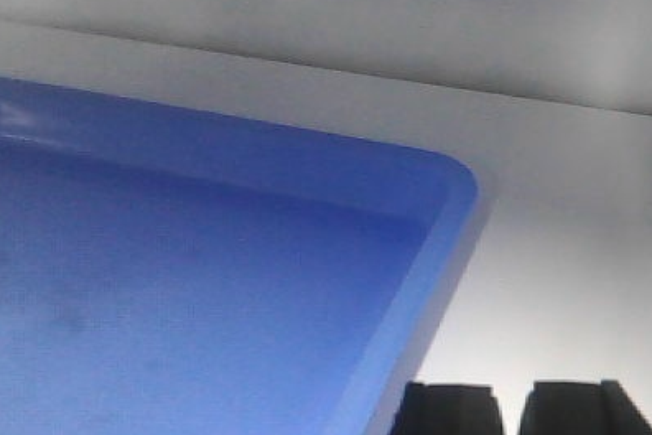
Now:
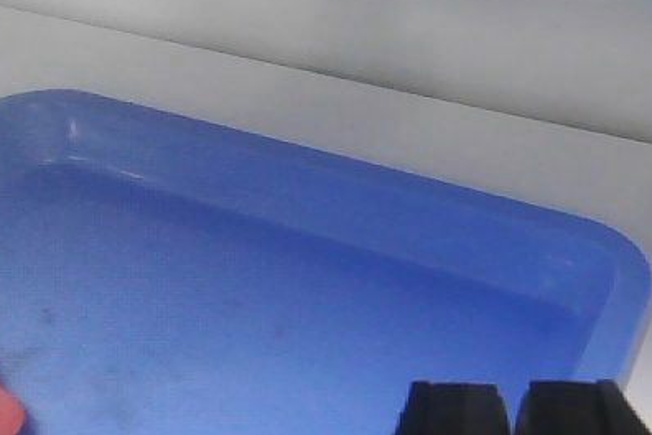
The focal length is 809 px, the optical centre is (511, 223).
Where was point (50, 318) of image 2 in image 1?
[6, 258]
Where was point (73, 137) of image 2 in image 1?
[5, 118]
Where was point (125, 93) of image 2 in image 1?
[44, 79]
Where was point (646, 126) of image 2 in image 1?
[495, 81]
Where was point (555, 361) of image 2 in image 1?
[410, 261]
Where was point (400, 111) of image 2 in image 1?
[288, 80]
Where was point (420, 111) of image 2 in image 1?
[305, 79]
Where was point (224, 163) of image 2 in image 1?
[137, 130]
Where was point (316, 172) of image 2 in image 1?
[215, 131]
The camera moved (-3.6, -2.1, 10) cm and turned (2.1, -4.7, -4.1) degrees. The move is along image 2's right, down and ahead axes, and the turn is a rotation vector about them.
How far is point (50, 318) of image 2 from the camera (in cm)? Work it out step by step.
Match in image 1: (6, 258)
Lens distortion: small
Corrected for the turn = (6, 258) rotated by (-2.1, 4.7, 4.1) degrees = (91, 253)
Parallax in y = 253 − 318 = -65 px
Pixels from centre = 253 − 223 = 30 px
Depth = (focal length × move down − pixels from centre × move ahead) ÷ parallax = (809 × (-2.1) − 30 × 10) ÷ (-65) = (-1698.9 − 300) ÷ (-65) = -1998.9 ÷ (-65) = 30.8 cm
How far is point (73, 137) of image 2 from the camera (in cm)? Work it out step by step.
Match in image 1: (5, 118)
Lens distortion: small
Corrected for the turn = (5, 118) rotated by (-2.1, 4.7, 4.1) degrees = (102, 120)
Parallax in x = 102 − 73 = 29 px
Pixels from centre = 102 − 511 = -409 px
Depth = (focal length × move right − pixels from centre × move ahead) ÷ parallax = (809 × (-3.6) − (-409) × 10) ÷ 29 = (-2912.4 − (-4090)) ÷ 29 = 1177.6 ÷ 29 = 40.6 cm
